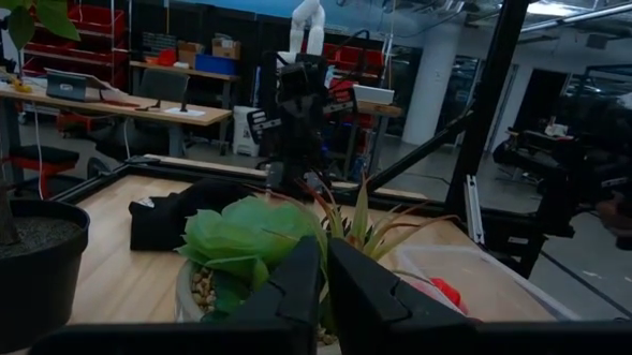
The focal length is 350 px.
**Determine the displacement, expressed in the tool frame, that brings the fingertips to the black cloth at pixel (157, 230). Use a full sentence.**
The TCP reaches the black cloth at pixel (157, 230) after a tool-frame translation of 20 cm left, 15 cm down and 34 cm forward.

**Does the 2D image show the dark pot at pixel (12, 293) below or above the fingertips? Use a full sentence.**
The dark pot at pixel (12, 293) appears below the fingertips in the 2D image.

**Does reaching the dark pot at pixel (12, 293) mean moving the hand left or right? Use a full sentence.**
In this image, the dark pot sits on the gripper's left.

